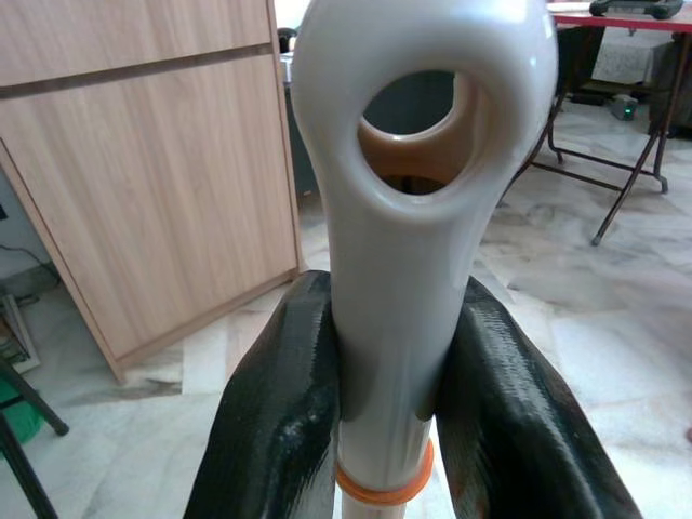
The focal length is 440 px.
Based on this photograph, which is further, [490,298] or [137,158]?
[137,158]

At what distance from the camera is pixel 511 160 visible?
6.5cm

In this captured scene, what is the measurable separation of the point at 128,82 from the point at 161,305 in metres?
0.50

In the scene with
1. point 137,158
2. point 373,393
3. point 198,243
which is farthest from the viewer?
point 198,243

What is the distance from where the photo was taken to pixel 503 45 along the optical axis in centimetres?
6.7

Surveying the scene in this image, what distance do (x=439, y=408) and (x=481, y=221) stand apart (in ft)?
0.12

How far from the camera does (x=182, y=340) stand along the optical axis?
1167mm

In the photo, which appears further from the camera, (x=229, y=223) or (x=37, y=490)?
(x=229, y=223)

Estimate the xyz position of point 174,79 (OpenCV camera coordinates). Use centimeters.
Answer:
(-35.1, -35.3, 86.9)

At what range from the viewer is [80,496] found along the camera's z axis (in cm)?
83.5

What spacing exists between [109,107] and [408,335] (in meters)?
0.93

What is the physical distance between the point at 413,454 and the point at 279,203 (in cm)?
110.2

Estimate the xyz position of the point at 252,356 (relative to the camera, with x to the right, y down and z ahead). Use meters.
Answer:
(-0.017, 0.017, 0.075)

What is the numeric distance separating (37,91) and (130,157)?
0.590 feet

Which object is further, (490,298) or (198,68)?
(198,68)

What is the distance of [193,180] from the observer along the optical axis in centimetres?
97.8

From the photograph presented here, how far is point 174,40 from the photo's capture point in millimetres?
839

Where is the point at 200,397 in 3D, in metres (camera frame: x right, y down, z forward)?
(-0.351, 0.328, 1.020)

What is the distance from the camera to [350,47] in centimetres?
6.5

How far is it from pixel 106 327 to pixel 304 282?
104.7 centimetres

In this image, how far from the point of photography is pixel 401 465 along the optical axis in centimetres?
9.3

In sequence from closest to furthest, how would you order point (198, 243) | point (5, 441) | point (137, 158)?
point (5, 441), point (137, 158), point (198, 243)

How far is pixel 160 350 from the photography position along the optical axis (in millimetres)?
1127
